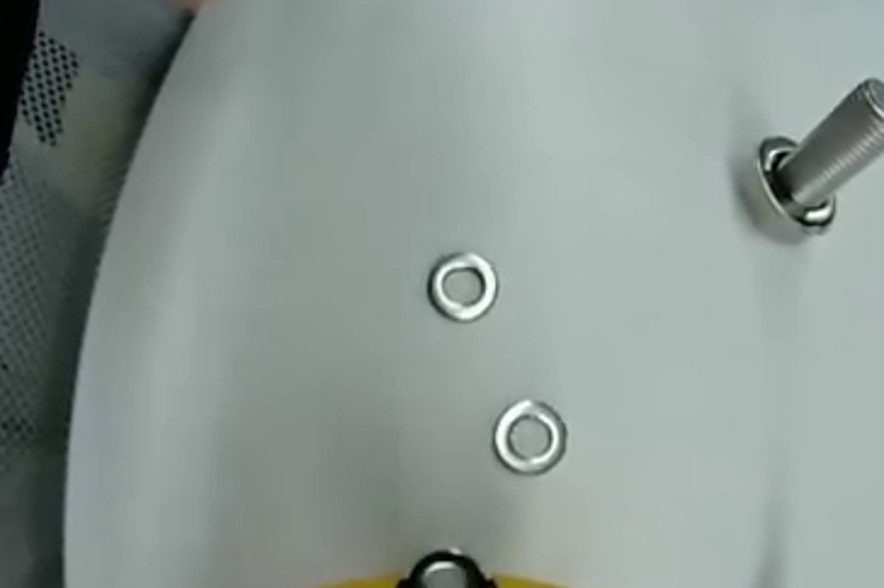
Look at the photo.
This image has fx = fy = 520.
Q: Would a 40 mm slot accommodate the small washer at (462, 309) widthwise?
A: Yes
Q: How far away from the viewer does the small washer at (462, 309) sit? No need to be exact.
A: ~140 mm
